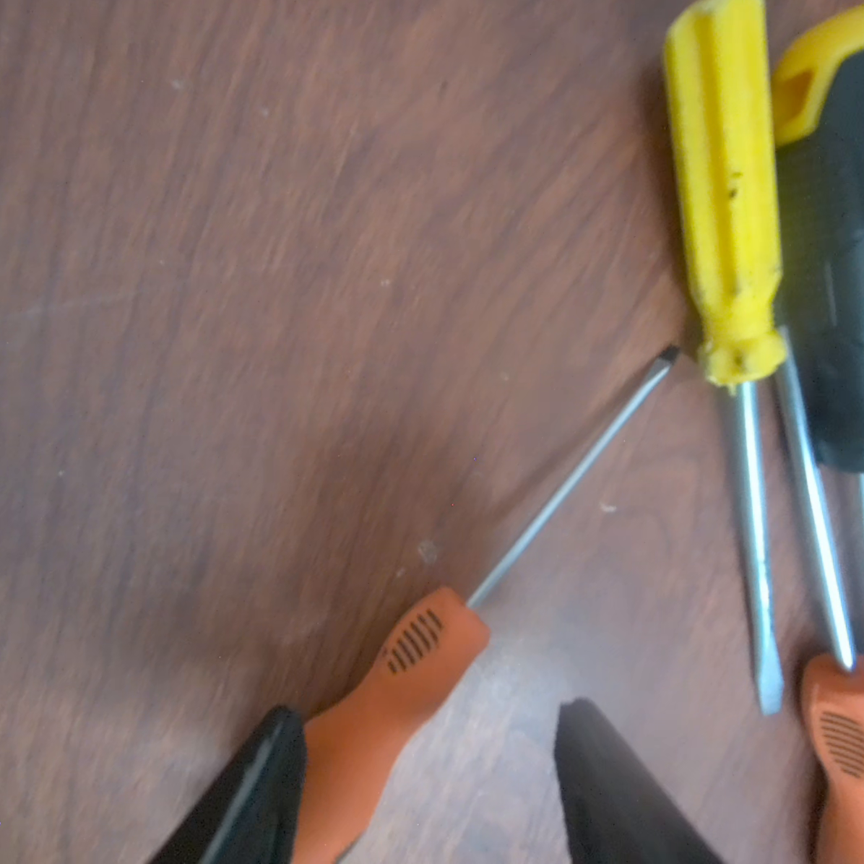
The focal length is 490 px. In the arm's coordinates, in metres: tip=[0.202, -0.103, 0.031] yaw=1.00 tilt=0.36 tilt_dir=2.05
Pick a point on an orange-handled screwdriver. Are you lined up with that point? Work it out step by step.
Orange-handled screwdriver: at (361, 732)
Spot straight below the gripper: (429, 687)
Gap right in the image ≈ -0.015 m
Gap up in the image ≈ -0.007 m
Image right, in the arm's axes = (cos(yaw), sin(yaw)) = (cos(1.00), sin(1.00)) = (0.540, 0.841)
Image up, in the arm's axes = (-sin(yaw), cos(yaw)) = (-0.841, 0.540)
Move = gap right × image right + gap up × image up = -0.015 × (0.540, 0.841) + (-0.007) × (-0.841, 0.540) = (-0.002, -0.016) m
New position = tip + move = (0.202, -0.103) + (-0.002, -0.016) = (0.200, -0.119) m
Length of the move = √((-0.002)² + (-0.016)²) = 0.016 m
Lined up (within 0.02 m)? 0.016 < 0.02, so yes
